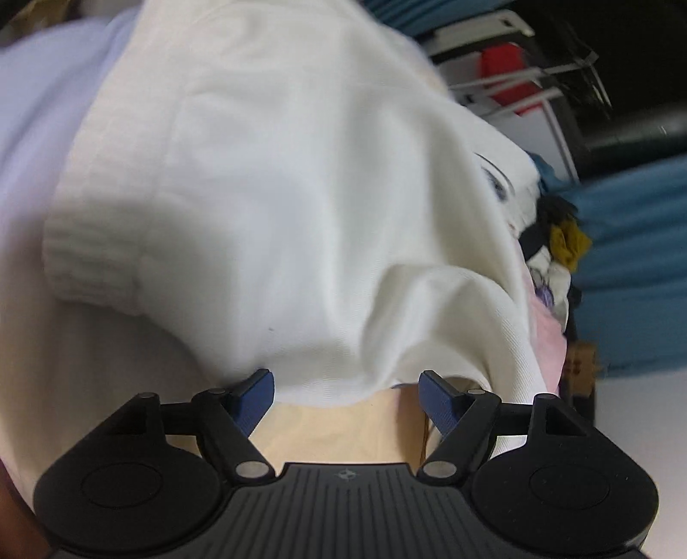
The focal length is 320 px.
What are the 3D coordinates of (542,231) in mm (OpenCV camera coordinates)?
(788, -269, 1110)

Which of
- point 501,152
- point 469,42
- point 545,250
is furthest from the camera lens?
point 545,250

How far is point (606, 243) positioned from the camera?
4.094 feet

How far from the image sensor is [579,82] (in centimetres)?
74.7

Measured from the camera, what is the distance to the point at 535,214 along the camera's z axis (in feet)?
3.67

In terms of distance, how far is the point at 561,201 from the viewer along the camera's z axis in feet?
3.78

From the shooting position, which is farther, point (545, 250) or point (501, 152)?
point (545, 250)

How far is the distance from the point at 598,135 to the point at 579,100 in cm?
57.5

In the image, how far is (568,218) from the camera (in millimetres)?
1157

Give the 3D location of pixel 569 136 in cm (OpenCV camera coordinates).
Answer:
(112.3, -81.8, 118.8)

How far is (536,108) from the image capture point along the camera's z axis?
1132 mm

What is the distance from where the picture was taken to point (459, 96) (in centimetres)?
121.2

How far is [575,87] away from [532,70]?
7.50 inches

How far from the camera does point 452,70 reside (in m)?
1.18

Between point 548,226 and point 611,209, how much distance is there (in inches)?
18.54

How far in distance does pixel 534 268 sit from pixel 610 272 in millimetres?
729

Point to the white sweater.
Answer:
(275,207)
